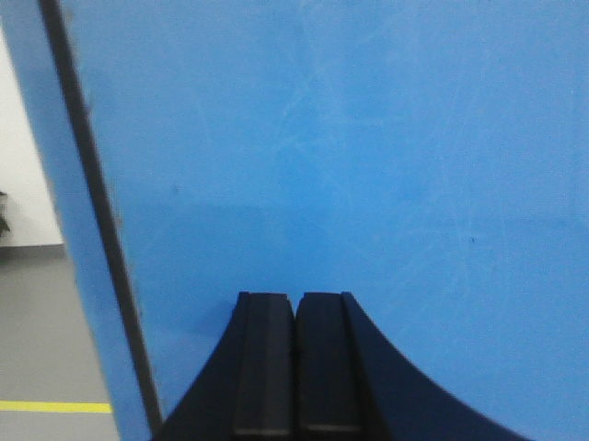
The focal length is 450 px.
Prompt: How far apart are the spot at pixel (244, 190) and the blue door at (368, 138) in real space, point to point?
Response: approx. 39 millimeters

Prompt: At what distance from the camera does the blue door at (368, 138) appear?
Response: approx. 130 millimeters

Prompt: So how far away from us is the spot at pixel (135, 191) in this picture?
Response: approx. 134 millimeters

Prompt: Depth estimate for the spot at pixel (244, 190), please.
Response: approx. 135 millimeters

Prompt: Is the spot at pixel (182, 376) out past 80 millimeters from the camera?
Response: yep

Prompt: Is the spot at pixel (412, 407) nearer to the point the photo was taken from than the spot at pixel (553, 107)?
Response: yep

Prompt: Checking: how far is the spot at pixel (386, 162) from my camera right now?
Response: approx. 132 millimeters

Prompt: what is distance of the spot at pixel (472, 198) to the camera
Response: approx. 138 millimeters

